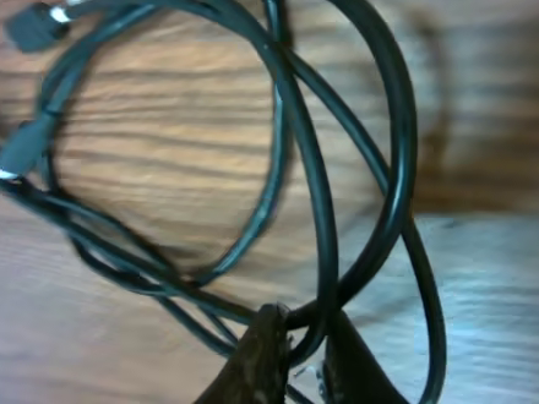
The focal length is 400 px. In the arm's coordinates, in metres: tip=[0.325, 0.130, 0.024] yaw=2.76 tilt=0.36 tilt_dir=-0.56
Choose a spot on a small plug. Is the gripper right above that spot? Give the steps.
Small plug: pixel (37, 28)
Going straight down, the gripper lands at: (349, 258)
Error right in the image ≈ -0.111 m
Error up in the image ≈ 0.067 m
Image right, in the arm's axes = (cos(yaw), sin(yaw)) = (cos(2.76), sin(2.76)) = (-0.928, 0.372)
Image up, in the arm's axes = (-sin(yaw), cos(yaw)) = (-0.372, -0.928)
Move = error right × image right + error up × image up = -0.111 × (-0.928, 0.372) + 0.067 × (-0.372, -0.928) = (0.078, -0.103) m
New position = tip + move = (0.325, 0.130) + (0.078, -0.103) = (0.403, 0.027) m
Distance to move = √(0.078² + (-0.103)²) = 0.129 m
Lined up (within 0.02 m)? 0.129 ≥ 0.02, so no
